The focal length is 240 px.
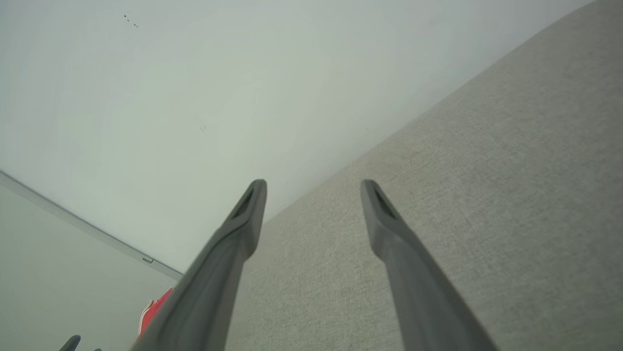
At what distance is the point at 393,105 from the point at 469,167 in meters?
0.347

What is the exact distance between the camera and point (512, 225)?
0.577 ft

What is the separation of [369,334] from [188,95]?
0.610 m

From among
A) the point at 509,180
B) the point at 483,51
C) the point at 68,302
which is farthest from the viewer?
the point at 68,302

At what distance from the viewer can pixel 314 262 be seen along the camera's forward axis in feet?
1.025

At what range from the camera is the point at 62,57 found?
54.6 cm

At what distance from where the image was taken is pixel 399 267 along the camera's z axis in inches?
2.72

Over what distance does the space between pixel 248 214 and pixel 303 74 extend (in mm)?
501

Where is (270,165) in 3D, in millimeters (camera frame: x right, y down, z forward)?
(-111, -21, 665)

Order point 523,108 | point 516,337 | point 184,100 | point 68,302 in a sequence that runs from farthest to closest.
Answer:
1. point 68,302
2. point 184,100
3. point 523,108
4. point 516,337

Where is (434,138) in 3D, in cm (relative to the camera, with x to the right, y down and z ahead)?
(16.5, -4.6, 31.3)

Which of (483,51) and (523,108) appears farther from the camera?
(483,51)

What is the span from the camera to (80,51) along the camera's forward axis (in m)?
0.537

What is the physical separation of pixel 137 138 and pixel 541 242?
32.62 inches

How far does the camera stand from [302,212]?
44.4 centimetres

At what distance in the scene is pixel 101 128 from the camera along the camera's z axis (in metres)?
0.647

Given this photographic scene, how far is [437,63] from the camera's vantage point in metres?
0.495

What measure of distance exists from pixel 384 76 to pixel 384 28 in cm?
9.3

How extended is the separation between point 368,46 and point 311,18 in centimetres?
12.8

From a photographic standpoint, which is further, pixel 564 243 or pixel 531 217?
pixel 531 217

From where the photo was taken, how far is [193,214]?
79.6cm

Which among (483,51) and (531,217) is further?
(483,51)

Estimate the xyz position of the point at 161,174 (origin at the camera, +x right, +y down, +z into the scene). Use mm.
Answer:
(-452, 5, 716)
